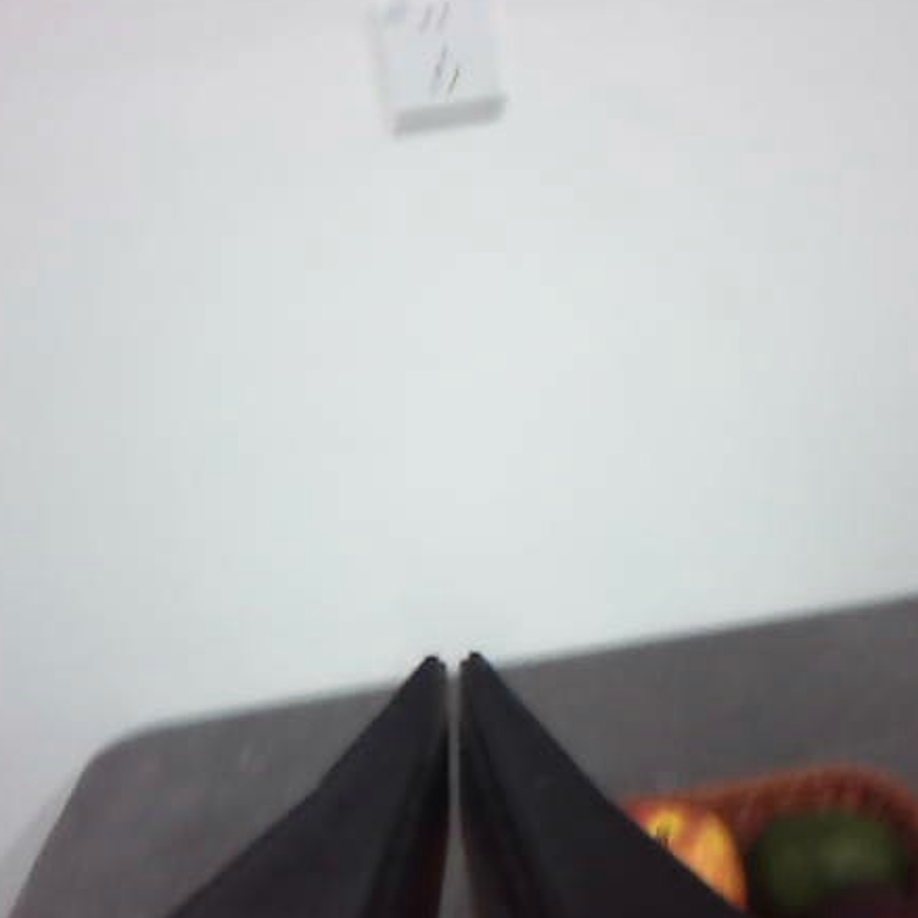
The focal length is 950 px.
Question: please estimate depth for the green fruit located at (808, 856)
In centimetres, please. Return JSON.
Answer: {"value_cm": 48}

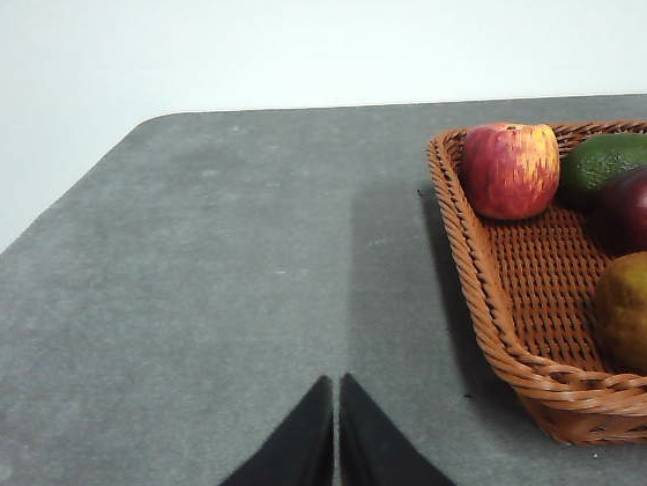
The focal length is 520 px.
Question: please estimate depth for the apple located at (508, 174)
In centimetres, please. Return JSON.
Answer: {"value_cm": 36}

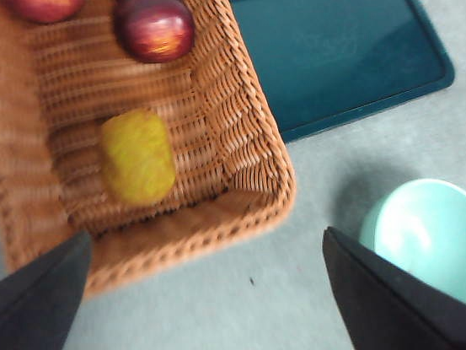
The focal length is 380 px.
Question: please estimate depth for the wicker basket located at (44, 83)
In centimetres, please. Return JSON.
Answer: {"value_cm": 31}

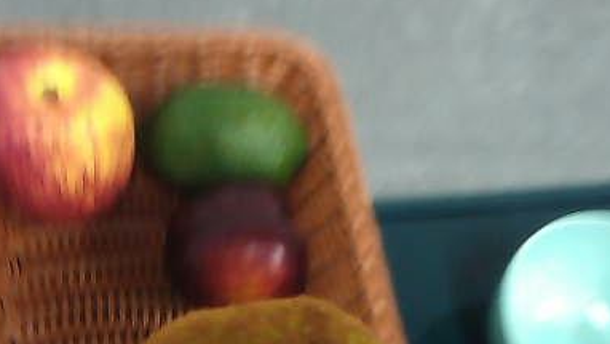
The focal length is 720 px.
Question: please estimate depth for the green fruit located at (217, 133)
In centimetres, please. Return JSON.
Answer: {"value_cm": 34}

